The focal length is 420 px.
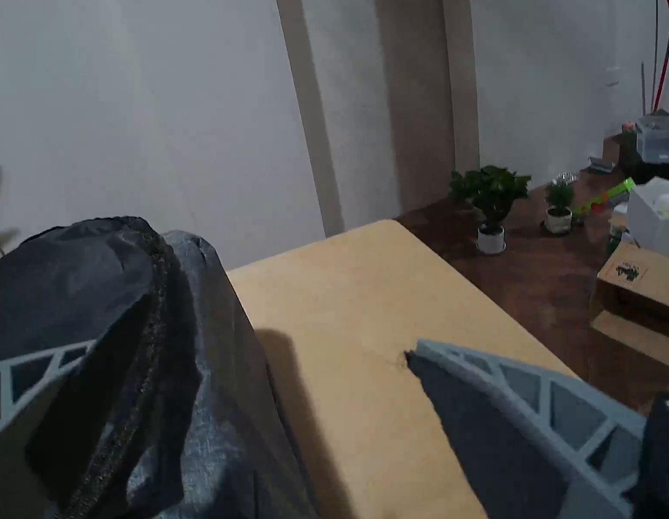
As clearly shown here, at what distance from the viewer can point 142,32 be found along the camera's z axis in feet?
3.88

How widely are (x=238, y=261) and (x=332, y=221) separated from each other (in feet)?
1.70

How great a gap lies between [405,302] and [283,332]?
129 mm

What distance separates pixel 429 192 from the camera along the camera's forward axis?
2137 millimetres

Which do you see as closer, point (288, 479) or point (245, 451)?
point (245, 451)

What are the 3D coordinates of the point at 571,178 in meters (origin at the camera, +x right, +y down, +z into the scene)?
(1.228, -0.403, 2.169)

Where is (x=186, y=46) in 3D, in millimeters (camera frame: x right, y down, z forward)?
(-471, -695, 1256)

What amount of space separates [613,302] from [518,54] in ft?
3.61

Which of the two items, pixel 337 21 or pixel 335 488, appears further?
pixel 337 21

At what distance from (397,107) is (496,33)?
0.51 m

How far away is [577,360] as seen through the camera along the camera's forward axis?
1.26 metres

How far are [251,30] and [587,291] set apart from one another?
1453 millimetres

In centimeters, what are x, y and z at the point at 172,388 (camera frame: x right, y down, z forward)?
(-6.7, 5.6, 17.2)

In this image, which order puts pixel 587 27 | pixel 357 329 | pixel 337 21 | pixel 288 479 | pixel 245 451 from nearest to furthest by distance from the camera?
pixel 245 451 → pixel 288 479 → pixel 357 329 → pixel 337 21 → pixel 587 27

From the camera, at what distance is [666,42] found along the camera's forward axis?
235.2 centimetres

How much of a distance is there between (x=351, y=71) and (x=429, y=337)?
5.086ft

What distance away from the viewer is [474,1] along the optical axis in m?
1.57

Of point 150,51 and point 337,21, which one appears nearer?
point 150,51

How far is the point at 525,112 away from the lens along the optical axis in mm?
1915

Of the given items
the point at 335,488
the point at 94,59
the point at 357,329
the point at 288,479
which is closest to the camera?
the point at 288,479

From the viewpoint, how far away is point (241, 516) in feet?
0.47

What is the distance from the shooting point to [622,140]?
2231 millimetres

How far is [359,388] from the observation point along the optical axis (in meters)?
0.37
